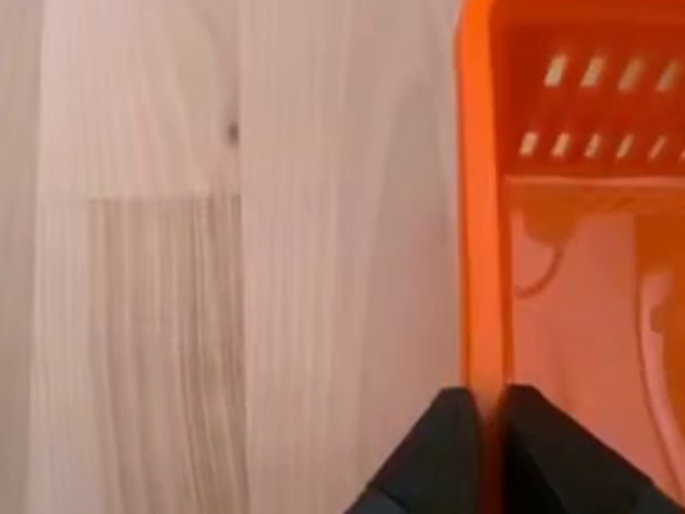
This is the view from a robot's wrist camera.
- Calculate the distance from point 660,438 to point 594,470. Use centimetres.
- Around 8.4 cm
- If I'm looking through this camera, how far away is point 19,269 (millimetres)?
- Around 177 mm
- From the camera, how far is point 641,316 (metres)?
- Around 0.155 m
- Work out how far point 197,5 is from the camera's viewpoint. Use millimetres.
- Around 192 mm
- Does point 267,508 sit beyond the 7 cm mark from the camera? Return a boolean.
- True
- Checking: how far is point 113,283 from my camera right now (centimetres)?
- Around 17.6 cm
